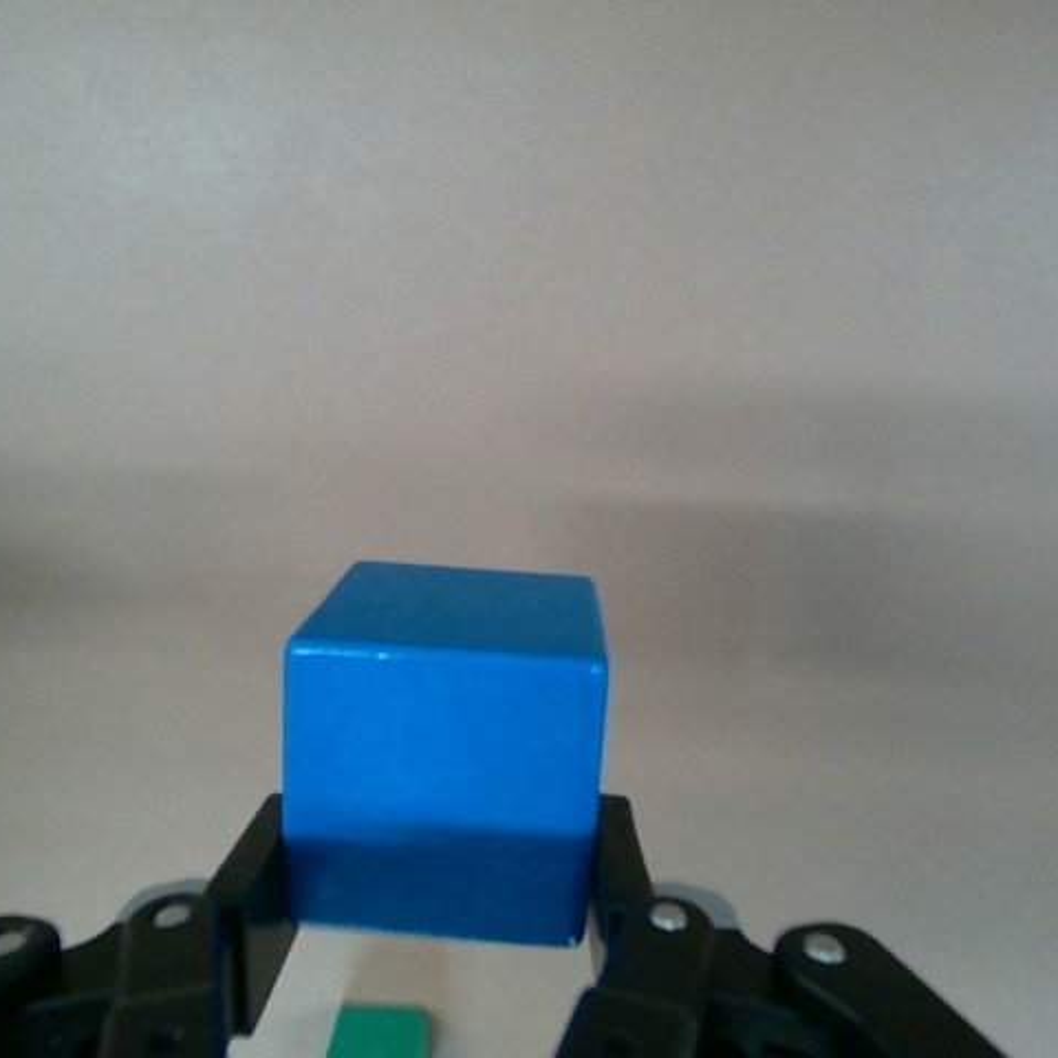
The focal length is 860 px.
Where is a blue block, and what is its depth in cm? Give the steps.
Position in the image: (446, 688)
Opposite edges: (286, 741), (600, 763)
Apparent size = √((600 − 286)² + (763 − 741)²) = 315 px
Physical size ≈ 5.0 cm
Distance from the camera = focal length × physical size / apparent size = 860 × 5.0 / 315 = 13.7 cm
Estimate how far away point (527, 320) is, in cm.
36.4
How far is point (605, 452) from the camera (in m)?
0.38
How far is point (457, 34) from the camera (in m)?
0.33
